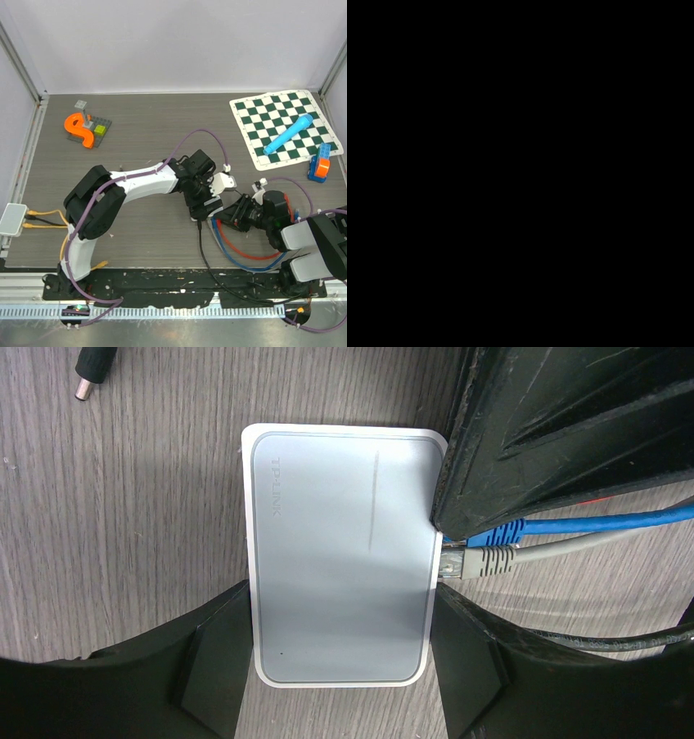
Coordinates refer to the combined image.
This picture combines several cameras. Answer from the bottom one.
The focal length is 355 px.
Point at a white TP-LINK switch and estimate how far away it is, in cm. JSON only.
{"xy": [340, 552], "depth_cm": 12.5}
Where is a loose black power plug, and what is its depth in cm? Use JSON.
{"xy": [90, 371], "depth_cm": 11.3}
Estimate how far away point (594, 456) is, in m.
0.094
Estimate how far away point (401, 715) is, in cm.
18.7
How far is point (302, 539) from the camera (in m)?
0.123
